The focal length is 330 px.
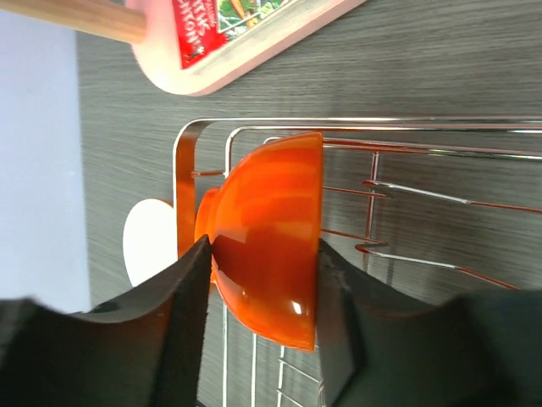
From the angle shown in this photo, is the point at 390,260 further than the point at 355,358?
Yes

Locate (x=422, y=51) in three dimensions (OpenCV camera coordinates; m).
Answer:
(0.091, -0.094, 0.200)

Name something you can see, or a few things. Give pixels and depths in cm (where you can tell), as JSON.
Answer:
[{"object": "glossy orange bowl", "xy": [271, 213], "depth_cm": 13.4}, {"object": "thin silver wire dish rack", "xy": [423, 123]}]

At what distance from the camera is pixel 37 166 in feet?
1.50

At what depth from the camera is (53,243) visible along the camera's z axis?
0.49 meters

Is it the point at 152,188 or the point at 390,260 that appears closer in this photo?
the point at 390,260

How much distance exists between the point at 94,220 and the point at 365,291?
19.63 inches

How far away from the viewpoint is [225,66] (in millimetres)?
256

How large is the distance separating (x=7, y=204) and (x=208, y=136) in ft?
1.06

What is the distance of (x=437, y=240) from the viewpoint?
0.21 m

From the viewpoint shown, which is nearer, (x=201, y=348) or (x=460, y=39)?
(x=201, y=348)

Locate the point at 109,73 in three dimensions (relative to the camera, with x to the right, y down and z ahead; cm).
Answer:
(-20.4, -16.6, 41.5)

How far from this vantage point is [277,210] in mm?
133

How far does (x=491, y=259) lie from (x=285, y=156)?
14.4 centimetres

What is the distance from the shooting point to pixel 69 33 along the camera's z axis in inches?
17.87

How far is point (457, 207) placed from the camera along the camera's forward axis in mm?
201

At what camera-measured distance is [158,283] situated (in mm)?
94

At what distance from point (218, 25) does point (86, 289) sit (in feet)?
1.61
